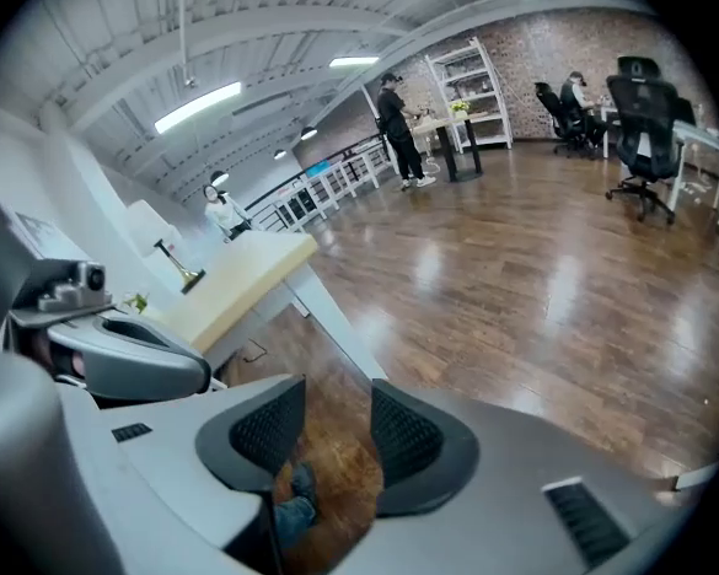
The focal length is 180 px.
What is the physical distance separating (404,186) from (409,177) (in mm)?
172

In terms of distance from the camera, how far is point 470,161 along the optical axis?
2.40 metres

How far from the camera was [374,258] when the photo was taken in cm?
157.1

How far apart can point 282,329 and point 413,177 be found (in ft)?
9.00

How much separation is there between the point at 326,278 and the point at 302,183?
6.976 ft

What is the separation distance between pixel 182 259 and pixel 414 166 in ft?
10.32

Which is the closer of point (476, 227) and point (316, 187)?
point (476, 227)

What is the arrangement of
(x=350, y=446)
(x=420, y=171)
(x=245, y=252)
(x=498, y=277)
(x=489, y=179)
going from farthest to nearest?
(x=420, y=171)
(x=489, y=179)
(x=498, y=277)
(x=350, y=446)
(x=245, y=252)

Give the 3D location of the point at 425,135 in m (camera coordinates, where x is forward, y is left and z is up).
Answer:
(3.516, -1.609, 3.514)

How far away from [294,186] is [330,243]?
1.55m

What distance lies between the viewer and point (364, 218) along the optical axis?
2360 mm

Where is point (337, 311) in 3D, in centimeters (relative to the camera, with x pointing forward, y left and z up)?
(37.5, 4.5, -4.9)

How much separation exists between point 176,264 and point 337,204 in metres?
3.28

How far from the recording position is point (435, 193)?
2029mm

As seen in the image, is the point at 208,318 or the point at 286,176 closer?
the point at 208,318

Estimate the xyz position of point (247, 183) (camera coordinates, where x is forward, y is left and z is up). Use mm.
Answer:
(4659, 3385, 3227)

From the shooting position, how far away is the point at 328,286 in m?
1.56

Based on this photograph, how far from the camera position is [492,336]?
0.73 metres

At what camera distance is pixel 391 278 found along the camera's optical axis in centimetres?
129.6

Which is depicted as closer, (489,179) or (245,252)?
(245,252)

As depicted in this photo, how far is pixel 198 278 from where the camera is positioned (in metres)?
0.56

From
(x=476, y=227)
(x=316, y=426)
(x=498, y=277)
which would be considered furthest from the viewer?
(x=476, y=227)

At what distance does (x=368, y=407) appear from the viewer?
739mm
